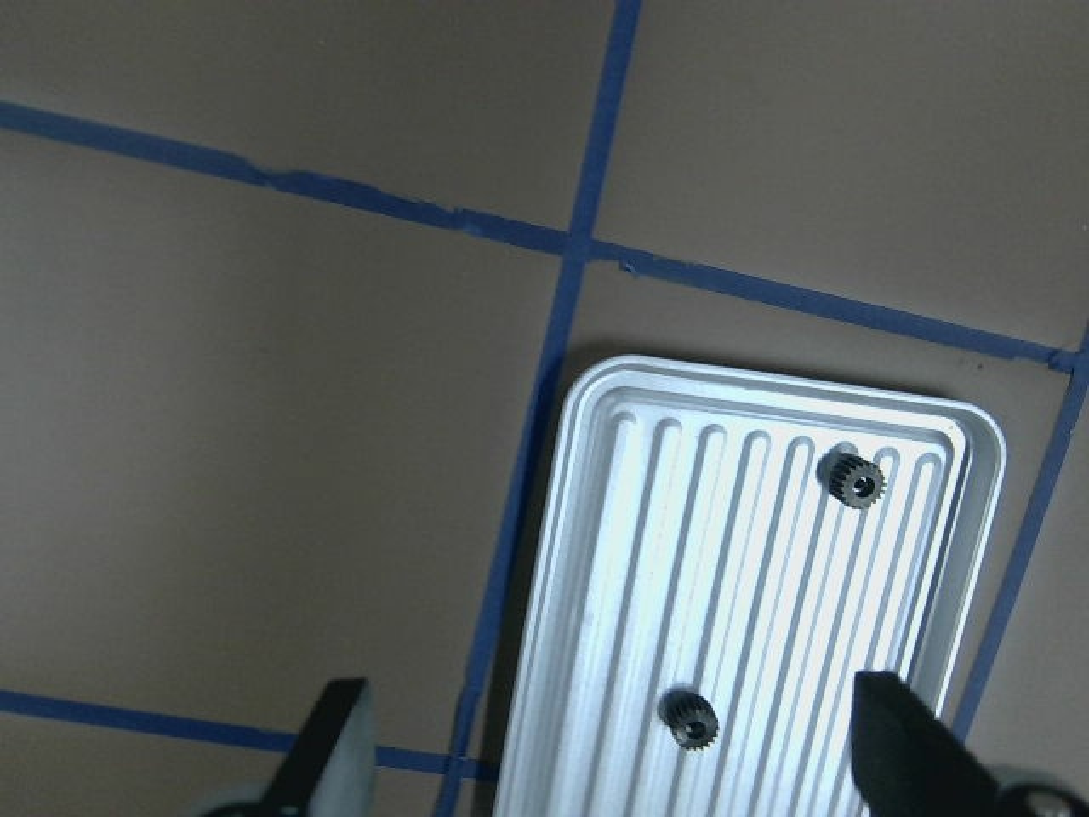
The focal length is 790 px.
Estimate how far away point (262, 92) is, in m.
0.301
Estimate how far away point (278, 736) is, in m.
0.349
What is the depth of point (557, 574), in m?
0.345
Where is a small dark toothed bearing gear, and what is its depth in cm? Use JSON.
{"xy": [856, 480], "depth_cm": 34.6}
